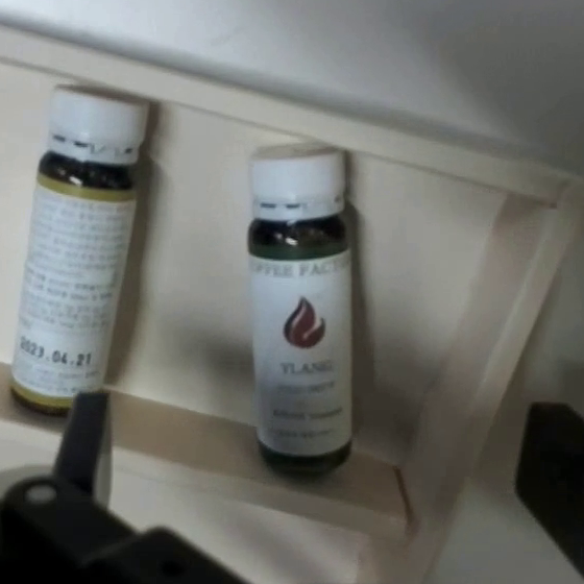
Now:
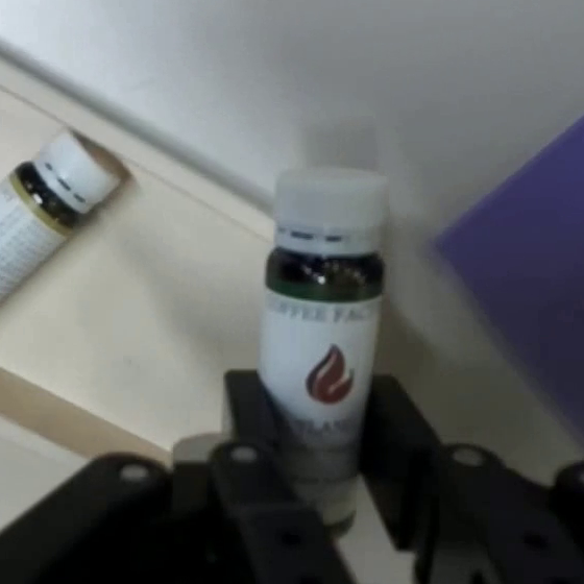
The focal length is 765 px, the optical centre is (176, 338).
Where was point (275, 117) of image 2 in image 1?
[403, 15]
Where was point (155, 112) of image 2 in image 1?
[249, 52]
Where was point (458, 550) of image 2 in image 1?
on the gripper
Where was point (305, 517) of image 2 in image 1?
on the gripper
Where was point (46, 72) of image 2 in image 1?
[108, 41]
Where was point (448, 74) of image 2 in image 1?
out of view
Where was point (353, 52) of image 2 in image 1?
out of view
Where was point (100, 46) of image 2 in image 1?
out of view
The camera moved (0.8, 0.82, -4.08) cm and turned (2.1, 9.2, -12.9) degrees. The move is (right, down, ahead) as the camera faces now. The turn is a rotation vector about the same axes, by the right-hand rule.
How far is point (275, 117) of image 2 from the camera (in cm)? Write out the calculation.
Same point in image 1: (403, 15)
Lens distortion: small
Without the rotation = (403, 15) rotated by (-2.1, -9.2, 12.9) degrees = (332, 101)
Parallax in x = 332 - 275 = 57 px
Pixels from centre = 332 - 176 = 156 px
Depth = (focal length * move right - pixels from centre * move ahead) / parallax = (765 * 0.8 - 156 * (-4.08)) / 57 = (612 - (-636.48)) / 57 = 1248.48 / 57 = 21.9 cm
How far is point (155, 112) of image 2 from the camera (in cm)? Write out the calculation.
Same point in image 1: (249, 52)
Lens distortion: small
Without the rotation = (249, 52) rotated by (-2.1, -9.2, 12.9) degrees = (184, 95)
Parallax in x = 184 - 155 = 29 px
Pixels from centre = 184 - 176 = 8 px
Depth = (focal length * move right - pixels from centre * move ahead) / parallax = (765 * 0.8 - 8 * (-4.08)) / 29 = (612 - (-32.64)) / 29 = 644.64 / 29 = 22.2 cm
